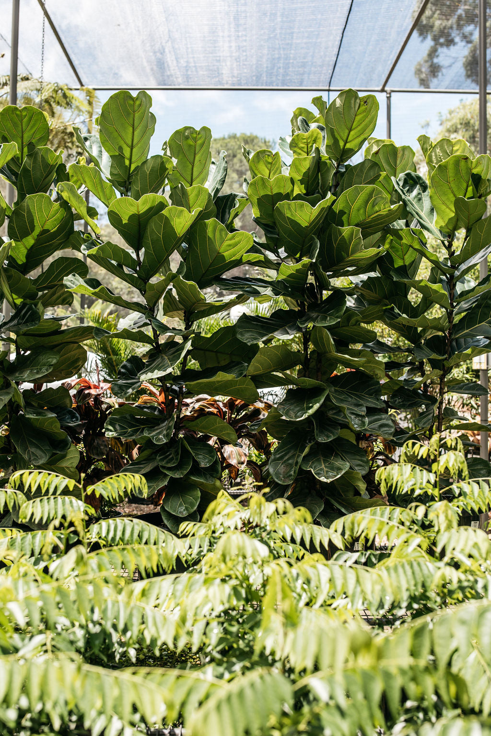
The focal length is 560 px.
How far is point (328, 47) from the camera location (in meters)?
5.97

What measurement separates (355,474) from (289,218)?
3.50ft

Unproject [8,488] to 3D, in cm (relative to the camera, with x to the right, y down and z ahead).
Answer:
(-77, 39, 184)

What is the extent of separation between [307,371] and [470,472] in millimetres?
842

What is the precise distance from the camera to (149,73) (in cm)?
658

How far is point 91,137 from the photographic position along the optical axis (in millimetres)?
2584

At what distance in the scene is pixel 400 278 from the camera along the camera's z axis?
250cm

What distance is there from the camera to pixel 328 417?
2.42 m

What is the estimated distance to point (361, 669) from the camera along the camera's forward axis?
0.74 m

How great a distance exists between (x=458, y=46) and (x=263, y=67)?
7.55ft

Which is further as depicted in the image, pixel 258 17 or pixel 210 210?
pixel 258 17

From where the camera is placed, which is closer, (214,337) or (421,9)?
(214,337)

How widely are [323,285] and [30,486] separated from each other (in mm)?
1486

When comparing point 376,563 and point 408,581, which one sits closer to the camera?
point 408,581

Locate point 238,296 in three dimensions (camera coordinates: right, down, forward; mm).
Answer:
(-30, -310, 2457)

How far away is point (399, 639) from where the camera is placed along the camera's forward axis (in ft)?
2.59

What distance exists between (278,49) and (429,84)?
166cm

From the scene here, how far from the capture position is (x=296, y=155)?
241 cm

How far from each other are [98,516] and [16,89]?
2.46 meters

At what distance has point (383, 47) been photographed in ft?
17.8

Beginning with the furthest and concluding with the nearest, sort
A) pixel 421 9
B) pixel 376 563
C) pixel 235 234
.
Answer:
pixel 421 9, pixel 235 234, pixel 376 563

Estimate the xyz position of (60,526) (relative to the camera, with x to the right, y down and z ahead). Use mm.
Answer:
(-728, 625, 2217)

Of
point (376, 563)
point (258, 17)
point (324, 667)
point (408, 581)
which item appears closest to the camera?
point (324, 667)
